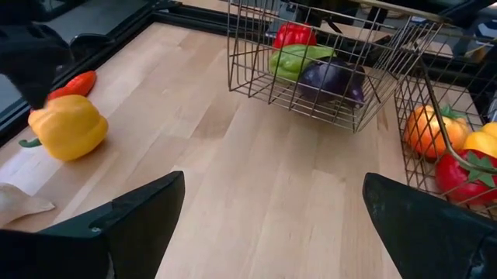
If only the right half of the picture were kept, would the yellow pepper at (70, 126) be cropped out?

yes

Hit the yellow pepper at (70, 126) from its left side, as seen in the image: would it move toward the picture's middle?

yes

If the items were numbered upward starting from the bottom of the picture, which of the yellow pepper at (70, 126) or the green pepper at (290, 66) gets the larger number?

the green pepper

